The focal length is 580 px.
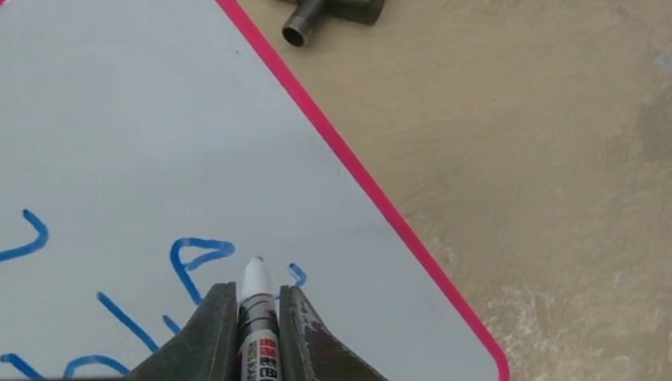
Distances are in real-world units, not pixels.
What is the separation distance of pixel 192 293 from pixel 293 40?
23.9 centimetres

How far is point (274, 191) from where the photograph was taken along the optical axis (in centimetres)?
22.3

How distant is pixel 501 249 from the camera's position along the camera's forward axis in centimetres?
34.3

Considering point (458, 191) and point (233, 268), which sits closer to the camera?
point (233, 268)

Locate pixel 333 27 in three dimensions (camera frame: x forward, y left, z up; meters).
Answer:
(0.424, 0.003, 0.118)

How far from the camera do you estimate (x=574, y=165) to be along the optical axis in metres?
0.357

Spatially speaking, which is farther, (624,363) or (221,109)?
(624,363)

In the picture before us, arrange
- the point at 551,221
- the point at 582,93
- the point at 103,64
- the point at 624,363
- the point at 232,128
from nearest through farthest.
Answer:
the point at 103,64 < the point at 232,128 < the point at 624,363 < the point at 551,221 < the point at 582,93

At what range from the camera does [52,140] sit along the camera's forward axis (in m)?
0.189

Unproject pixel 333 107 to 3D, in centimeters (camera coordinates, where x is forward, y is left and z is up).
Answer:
(39.8, 0.3, 5.7)

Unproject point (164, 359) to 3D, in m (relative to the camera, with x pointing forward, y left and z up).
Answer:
(0.089, 0.027, -0.027)

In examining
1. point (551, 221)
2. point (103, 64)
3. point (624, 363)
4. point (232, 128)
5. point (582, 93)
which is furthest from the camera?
point (582, 93)

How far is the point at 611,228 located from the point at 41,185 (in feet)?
0.969

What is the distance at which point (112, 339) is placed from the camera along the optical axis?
20.8 centimetres

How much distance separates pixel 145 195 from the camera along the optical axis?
20.4 cm

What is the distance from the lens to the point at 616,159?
0.355 metres

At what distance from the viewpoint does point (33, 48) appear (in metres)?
0.182

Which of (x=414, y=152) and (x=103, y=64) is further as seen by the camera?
(x=414, y=152)

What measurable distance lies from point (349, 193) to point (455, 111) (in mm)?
170

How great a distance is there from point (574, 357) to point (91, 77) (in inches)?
10.75

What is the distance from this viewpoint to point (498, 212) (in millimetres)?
352

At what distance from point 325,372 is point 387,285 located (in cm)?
16.6

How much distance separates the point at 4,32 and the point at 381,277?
17.1 centimetres
